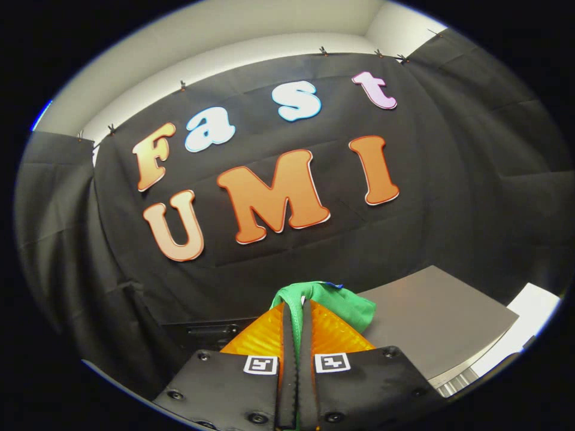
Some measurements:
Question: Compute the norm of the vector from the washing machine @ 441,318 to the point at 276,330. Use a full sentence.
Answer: The distance separating the washing machine @ 441,318 and the point at 276,330 is roughly 31.4 cm.

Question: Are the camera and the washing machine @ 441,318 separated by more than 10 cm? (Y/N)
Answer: Y

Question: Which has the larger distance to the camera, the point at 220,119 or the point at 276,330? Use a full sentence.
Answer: Between the point at 220,119 and the point at 276,330, the more distant from the lens is the point at 220,119.

